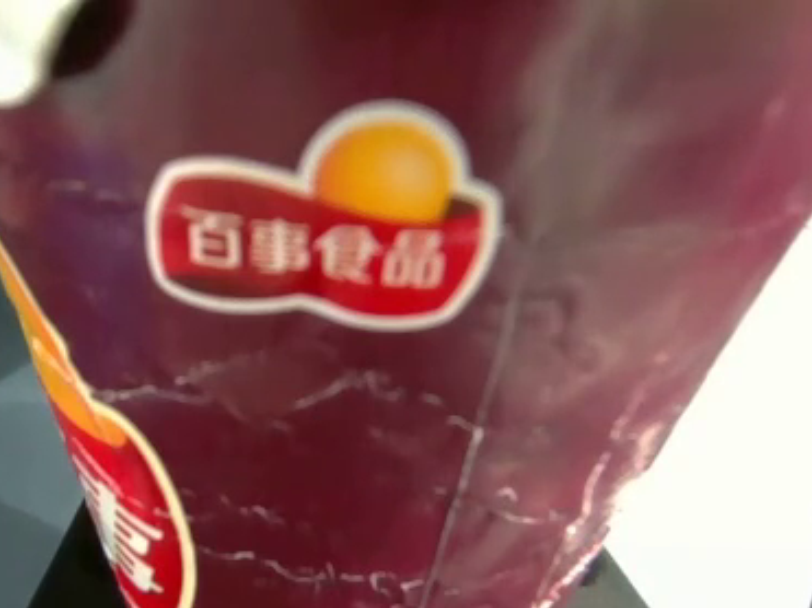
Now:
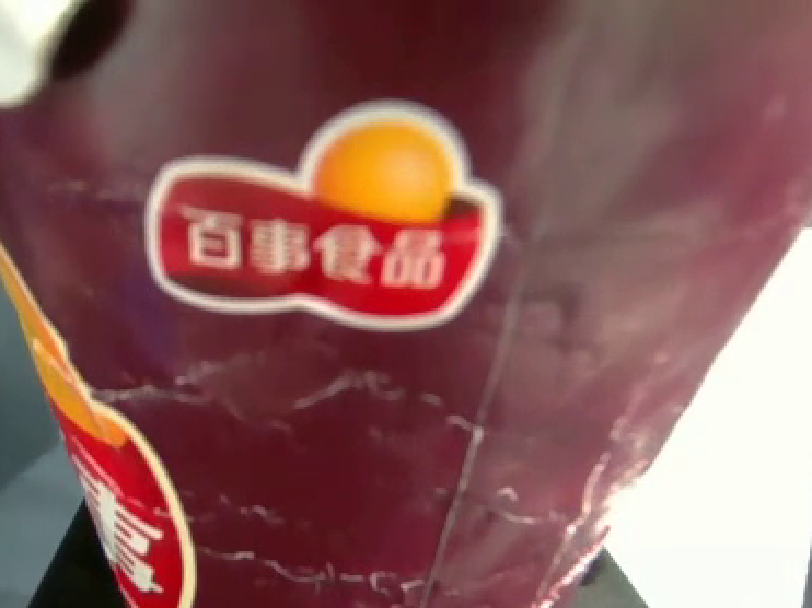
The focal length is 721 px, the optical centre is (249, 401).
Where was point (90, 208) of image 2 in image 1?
on the gripper
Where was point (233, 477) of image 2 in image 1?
on the gripper
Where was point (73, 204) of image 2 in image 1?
on the gripper
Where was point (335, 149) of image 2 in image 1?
moved
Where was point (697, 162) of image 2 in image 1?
on the gripper
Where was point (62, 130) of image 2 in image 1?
on the gripper
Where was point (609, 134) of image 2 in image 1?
on the gripper
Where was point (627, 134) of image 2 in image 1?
on the gripper
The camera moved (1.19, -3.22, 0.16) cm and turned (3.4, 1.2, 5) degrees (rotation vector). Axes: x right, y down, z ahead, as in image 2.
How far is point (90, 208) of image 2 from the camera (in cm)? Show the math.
Same point in image 1: it moves with the camera, so can't triangulate
Depth by eye ~ 3.9 cm
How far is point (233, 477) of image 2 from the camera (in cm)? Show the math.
Same point in image 1: it moves with the camera, so can't triangulate
Depth by eye ~ 5.0 cm
